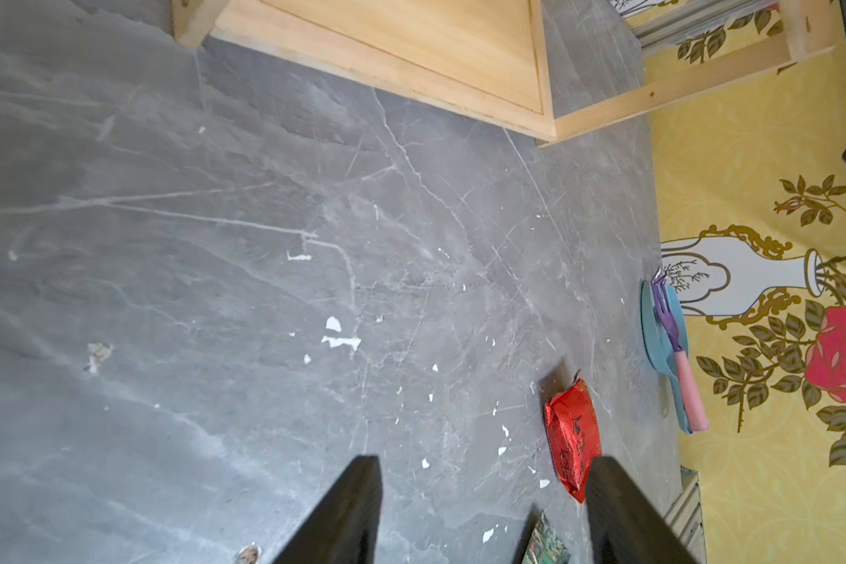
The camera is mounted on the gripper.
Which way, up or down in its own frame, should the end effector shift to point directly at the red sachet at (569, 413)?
Down.
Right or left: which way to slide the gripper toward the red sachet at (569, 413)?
Right.
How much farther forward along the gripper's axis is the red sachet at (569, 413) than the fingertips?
19.9 cm.
